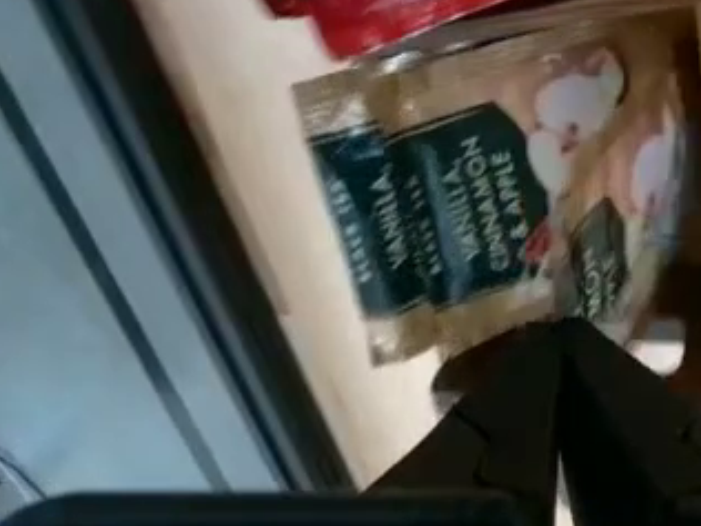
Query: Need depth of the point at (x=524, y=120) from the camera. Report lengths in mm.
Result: Around 116 millimeters.
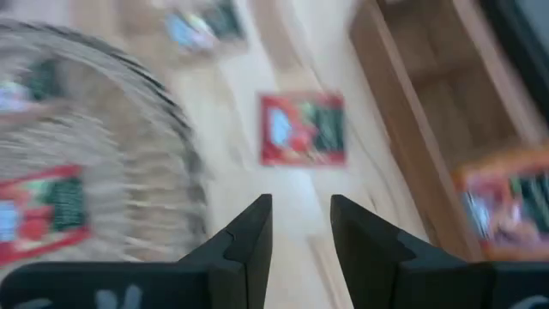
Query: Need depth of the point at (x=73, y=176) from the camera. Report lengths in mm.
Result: Around 230 millimeters.
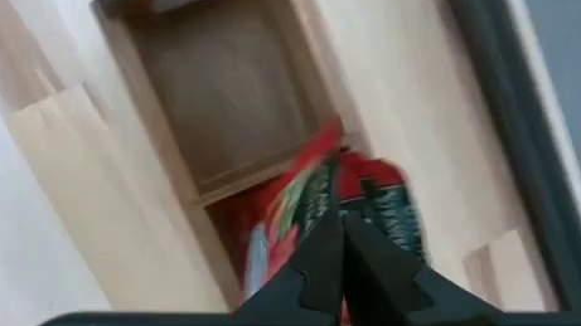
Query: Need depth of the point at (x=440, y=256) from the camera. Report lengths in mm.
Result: Around 232 millimeters.
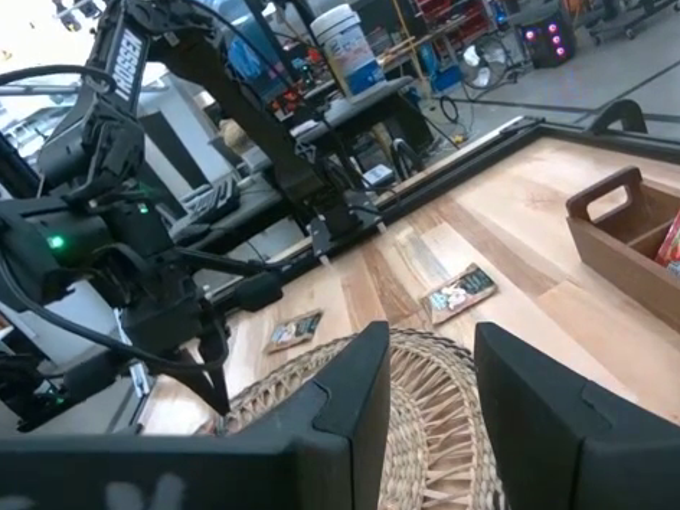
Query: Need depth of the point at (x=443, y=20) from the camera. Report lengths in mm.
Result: Around 4973 millimeters.
